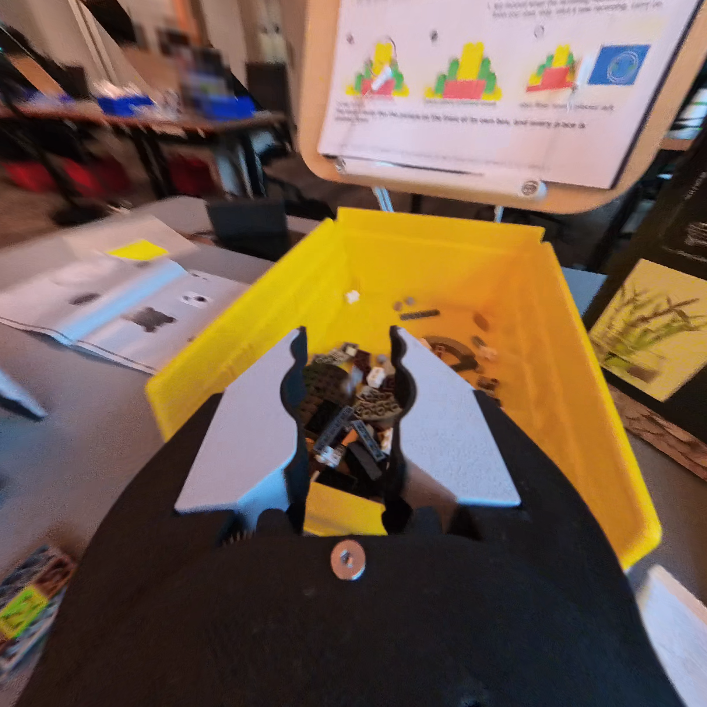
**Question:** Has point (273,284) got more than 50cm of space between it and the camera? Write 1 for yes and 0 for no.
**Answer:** 0

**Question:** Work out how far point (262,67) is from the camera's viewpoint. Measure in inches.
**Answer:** approximately 98.2in

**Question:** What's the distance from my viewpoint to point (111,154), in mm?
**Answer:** approximately 3010mm

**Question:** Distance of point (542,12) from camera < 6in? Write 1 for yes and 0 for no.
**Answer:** 0

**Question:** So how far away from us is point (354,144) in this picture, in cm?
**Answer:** approximately 32.1cm

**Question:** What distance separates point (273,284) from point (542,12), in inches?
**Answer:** approximately 11.8in

